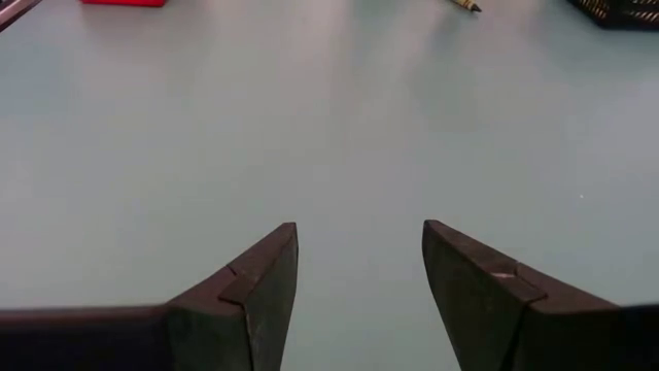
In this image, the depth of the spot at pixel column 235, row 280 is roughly 2.7 inches.
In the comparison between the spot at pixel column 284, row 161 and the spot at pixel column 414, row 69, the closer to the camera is the spot at pixel column 284, row 161.
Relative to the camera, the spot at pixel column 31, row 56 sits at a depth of 11.3 inches.
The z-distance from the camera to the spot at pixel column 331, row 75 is 11.4 inches.
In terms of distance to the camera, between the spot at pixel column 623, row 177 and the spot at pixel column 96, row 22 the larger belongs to the spot at pixel column 96, row 22.
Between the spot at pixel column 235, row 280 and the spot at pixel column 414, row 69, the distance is 11.1 inches.
